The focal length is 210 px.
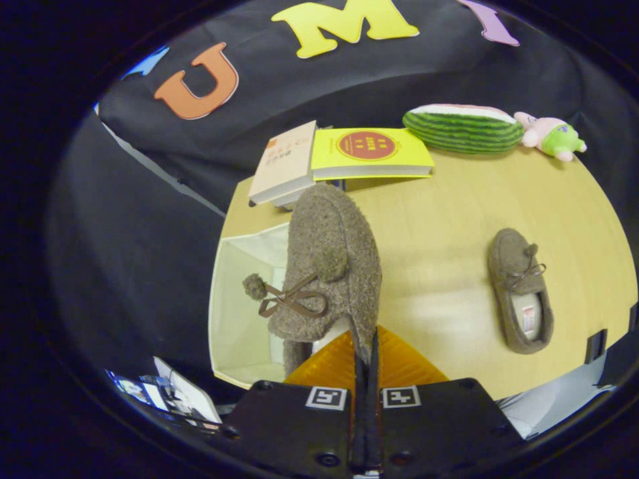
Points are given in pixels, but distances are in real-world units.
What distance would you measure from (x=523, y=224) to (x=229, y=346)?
62.8cm

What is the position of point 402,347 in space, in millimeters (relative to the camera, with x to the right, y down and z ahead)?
(43, 71, 100)

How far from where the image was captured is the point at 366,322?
0.369ft

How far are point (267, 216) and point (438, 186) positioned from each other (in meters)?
0.457

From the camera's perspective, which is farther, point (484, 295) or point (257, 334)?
point (257, 334)

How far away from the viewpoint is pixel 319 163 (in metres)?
0.419

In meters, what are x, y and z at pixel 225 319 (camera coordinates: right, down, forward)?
(-0.182, 0.165, 0.344)

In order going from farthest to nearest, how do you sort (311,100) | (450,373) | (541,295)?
(311,100)
(450,373)
(541,295)

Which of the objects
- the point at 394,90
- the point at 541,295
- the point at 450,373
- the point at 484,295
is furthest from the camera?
the point at 394,90

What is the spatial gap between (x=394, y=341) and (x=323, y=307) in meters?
0.049

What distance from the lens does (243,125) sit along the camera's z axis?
0.609 metres

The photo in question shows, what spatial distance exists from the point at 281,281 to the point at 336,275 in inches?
15.08

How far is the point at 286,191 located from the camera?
1.558ft

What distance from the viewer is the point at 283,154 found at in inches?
20.32

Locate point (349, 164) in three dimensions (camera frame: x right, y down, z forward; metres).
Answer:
(0.056, -0.174, 0.407)

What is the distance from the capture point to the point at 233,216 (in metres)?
0.709

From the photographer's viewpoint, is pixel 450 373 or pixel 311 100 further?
pixel 311 100

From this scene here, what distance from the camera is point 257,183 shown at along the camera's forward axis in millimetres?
496

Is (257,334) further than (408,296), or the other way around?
(257,334)

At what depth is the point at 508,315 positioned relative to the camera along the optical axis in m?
0.185

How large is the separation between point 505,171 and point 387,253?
37.9cm

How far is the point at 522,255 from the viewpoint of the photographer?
0.650ft

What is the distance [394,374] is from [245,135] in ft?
2.681
